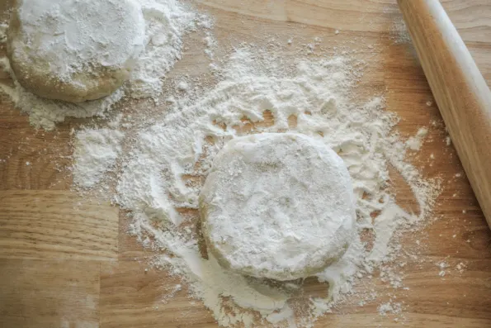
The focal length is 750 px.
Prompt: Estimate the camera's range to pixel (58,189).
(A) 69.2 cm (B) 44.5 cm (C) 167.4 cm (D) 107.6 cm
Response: A

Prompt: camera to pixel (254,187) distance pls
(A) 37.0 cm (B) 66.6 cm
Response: B

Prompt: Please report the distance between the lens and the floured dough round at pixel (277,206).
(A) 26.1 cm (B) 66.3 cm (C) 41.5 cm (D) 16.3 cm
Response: B

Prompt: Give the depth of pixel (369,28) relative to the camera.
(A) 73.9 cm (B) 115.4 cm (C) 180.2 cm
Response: A

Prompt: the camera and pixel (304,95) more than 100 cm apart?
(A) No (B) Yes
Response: A

